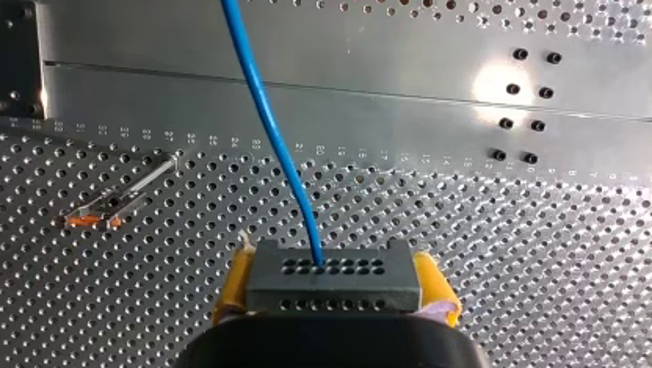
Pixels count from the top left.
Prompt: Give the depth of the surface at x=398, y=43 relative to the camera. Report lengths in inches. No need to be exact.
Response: 16 in from the camera.

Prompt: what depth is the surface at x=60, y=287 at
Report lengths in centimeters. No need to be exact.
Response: That's 48 cm.

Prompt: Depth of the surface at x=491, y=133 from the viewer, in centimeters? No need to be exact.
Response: Around 44 cm.

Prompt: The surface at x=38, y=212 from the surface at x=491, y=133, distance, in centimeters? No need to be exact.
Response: My estimate is 44 cm.

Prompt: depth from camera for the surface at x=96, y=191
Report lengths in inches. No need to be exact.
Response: Maybe 18 in.

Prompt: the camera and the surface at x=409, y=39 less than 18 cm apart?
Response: Nope.

